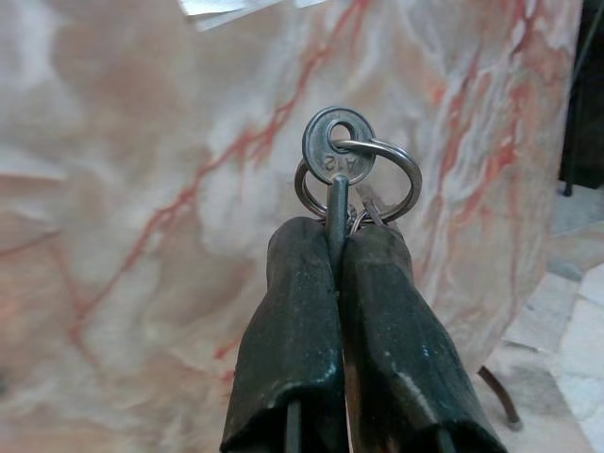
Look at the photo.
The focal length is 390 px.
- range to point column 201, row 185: 0.21 m
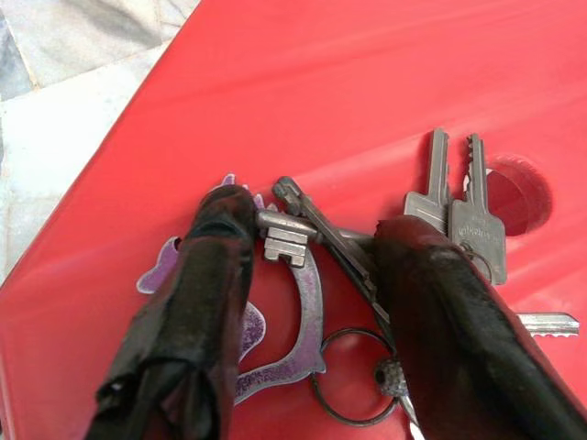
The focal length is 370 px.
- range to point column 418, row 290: 0.07 m
